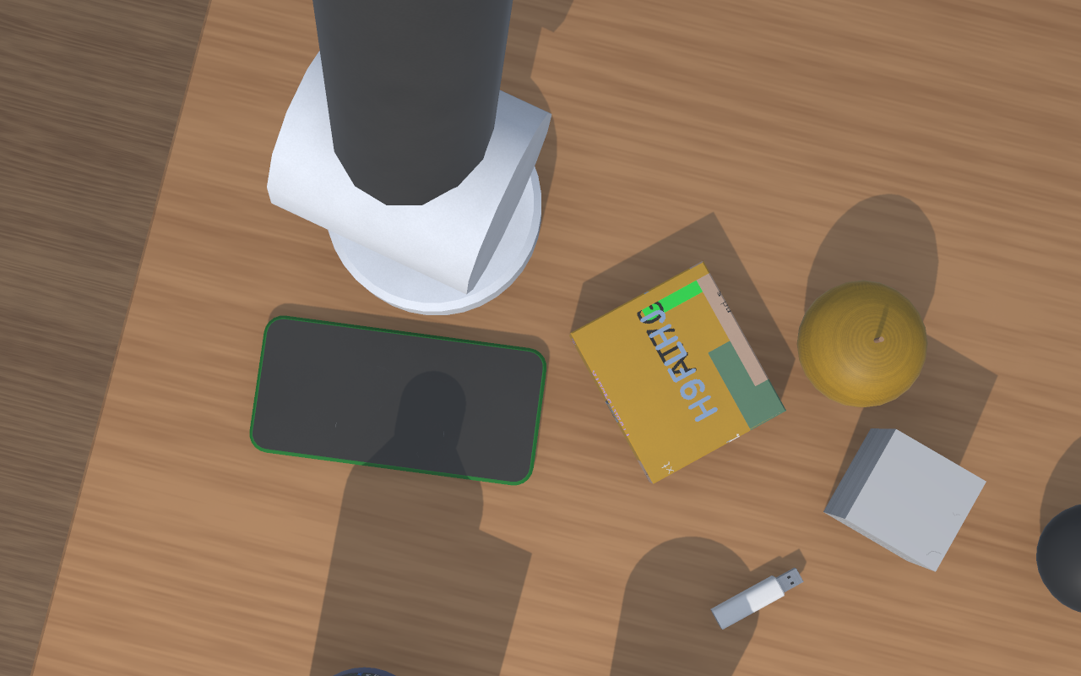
Can you tell how far the block at 904,497 is from the camera? Answer in centimetres. Round it. Say it as you would aloud. -> Sixty-seven centimetres.
How long would a straight line from the plug at 755,597 to pixel 282,433 be? Answer in centimetres. Round it. Say it as you would aloud. -> Twenty-six centimetres.
Find the real distance, not the image one, between the phone at 398,400 and the block at 904,497. Answer in centimetres. Round it. Say it as you would aloud. -> Twenty-six centimetres.
what is distance between pixel 487,29 and the box at 676,373
Answer in centimetres. Round it. Say it as you would aloud. -> Thirty-one centimetres.
